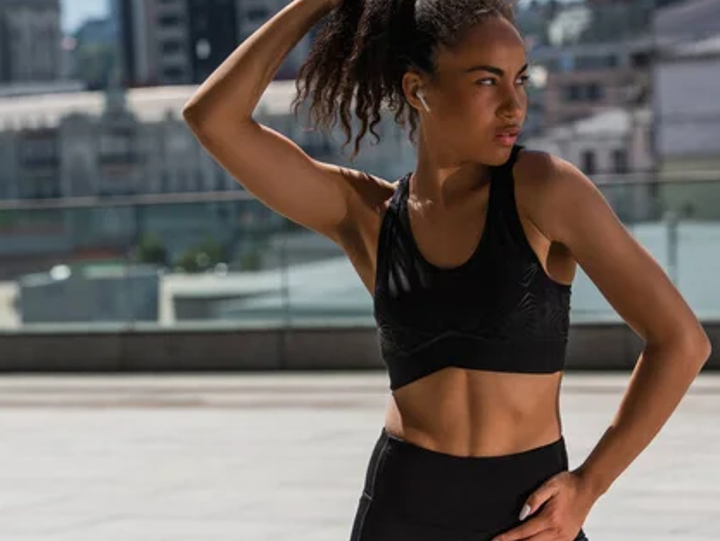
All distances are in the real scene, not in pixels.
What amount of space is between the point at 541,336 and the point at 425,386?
204 millimetres

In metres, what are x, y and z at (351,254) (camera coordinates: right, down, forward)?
(-0.02, -0.03, 3.57)

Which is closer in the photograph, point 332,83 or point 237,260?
point 332,83

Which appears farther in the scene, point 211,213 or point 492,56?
point 211,213

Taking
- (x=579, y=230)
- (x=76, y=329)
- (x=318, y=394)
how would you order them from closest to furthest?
(x=579, y=230) → (x=318, y=394) → (x=76, y=329)

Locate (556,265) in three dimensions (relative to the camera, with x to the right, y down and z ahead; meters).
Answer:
(0.32, -0.01, 3.29)

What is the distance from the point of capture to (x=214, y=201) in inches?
695

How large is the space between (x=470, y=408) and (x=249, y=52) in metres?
0.69

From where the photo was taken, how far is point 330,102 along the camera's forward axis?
3547mm

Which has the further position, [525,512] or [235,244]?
[235,244]

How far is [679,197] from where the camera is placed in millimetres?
16074

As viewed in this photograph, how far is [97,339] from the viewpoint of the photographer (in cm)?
1766

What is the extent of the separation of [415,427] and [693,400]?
1057 cm

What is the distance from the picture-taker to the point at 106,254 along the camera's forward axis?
700 inches

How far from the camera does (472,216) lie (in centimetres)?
330

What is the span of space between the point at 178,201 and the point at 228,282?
0.87m

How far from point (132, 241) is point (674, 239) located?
188 inches

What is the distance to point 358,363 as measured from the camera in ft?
54.6

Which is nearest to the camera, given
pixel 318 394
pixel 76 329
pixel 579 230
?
pixel 579 230

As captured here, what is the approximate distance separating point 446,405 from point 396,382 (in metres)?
0.11

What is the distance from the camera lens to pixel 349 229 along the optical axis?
3.54m

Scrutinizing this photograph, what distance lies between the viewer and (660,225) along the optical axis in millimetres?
15917

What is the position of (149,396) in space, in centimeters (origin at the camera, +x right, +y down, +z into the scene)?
(-159, 95, 1544)
